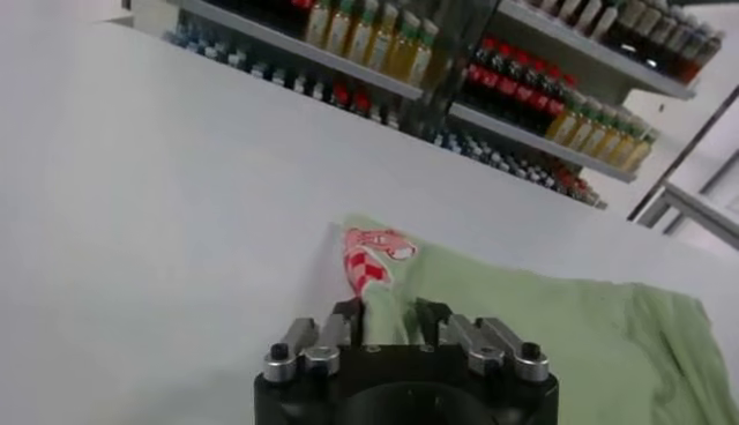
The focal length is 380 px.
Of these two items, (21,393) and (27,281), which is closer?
(21,393)

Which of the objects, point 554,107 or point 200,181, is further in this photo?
point 554,107

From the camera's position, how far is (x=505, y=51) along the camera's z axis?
131.5cm

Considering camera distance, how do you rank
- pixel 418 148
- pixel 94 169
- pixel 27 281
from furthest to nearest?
pixel 418 148
pixel 94 169
pixel 27 281

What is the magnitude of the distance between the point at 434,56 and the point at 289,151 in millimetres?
1054

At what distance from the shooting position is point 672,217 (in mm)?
2491

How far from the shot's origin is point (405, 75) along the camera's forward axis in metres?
1.310

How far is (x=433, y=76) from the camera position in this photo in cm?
128.0

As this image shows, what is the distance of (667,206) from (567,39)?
711 mm

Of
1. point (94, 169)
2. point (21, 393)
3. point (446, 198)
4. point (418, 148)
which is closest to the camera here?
point (21, 393)

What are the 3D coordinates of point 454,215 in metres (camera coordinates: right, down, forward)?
(0.094, -0.004, 0.425)

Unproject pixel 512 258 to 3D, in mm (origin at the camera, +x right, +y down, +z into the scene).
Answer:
(149, 41, 397)

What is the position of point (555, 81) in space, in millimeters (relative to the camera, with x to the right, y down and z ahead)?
(670, -493, 1361)

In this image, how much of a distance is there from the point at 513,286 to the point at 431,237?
86mm

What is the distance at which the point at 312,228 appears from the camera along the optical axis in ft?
1.000

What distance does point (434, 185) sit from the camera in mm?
472

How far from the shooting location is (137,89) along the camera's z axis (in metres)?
0.373

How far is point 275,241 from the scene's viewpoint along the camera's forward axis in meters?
0.275

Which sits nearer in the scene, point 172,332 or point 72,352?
point 72,352

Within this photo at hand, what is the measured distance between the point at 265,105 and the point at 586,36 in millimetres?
1323

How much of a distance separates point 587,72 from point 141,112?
1.831m

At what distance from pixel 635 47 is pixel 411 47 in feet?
2.700

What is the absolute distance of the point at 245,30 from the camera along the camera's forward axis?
1170 millimetres
